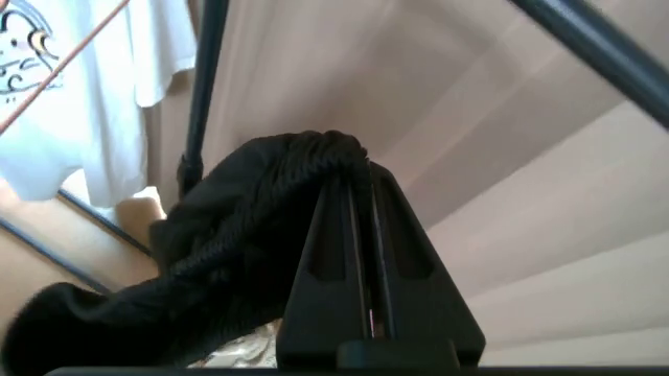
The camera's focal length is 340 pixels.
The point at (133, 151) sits 75.7 centimeters from the camera.
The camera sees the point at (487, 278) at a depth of 69.3 centimeters.
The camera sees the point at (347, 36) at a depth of 50.5 centimeters.
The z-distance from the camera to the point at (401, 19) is 45.3 centimeters.
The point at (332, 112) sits 61.8 centimeters from the camera.
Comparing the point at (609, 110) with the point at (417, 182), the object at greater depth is the point at (417, 182).
